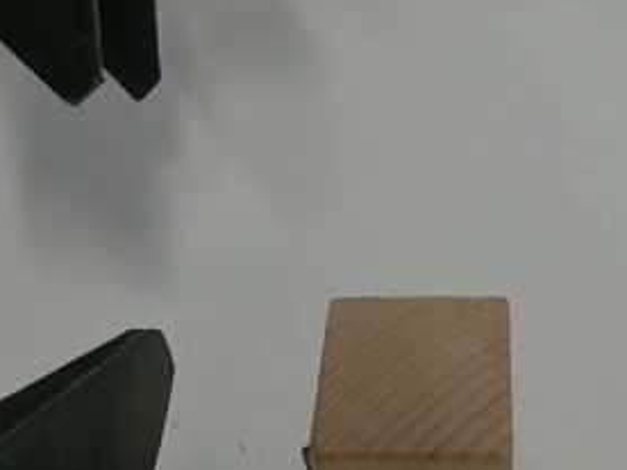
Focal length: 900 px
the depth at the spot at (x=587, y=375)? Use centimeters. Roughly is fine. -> 32cm from the camera.
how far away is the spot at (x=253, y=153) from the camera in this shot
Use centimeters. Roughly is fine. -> Around 43cm.
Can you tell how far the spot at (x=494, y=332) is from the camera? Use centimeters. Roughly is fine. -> Roughly 14cm.
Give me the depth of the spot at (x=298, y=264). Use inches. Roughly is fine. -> I'd estimate 15in.
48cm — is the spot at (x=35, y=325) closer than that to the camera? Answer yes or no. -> Yes
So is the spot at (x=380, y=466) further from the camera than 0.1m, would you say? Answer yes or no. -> Yes
